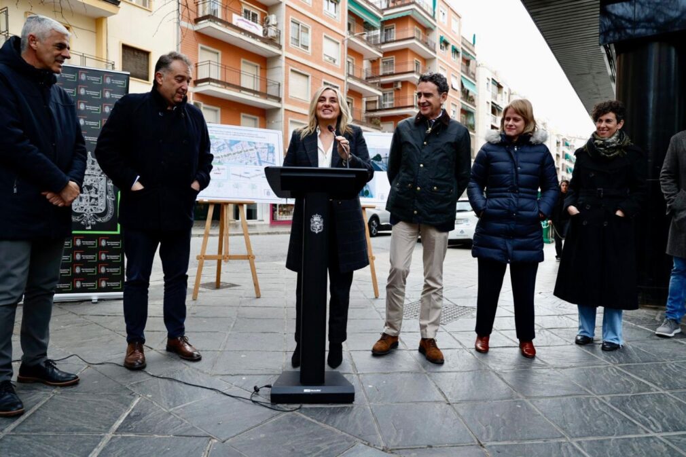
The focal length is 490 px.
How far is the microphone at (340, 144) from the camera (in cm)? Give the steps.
Edges: (330, 125), (349, 167)
Physical size across the view ~ 30.0 cm
Apparent size = sqrt((349 - 330)**2 + (167 - 125)**2) = 46 px
Depth = focal length * physical size / apparent size = 490 * 30.0 / 46 = 319.6 cm
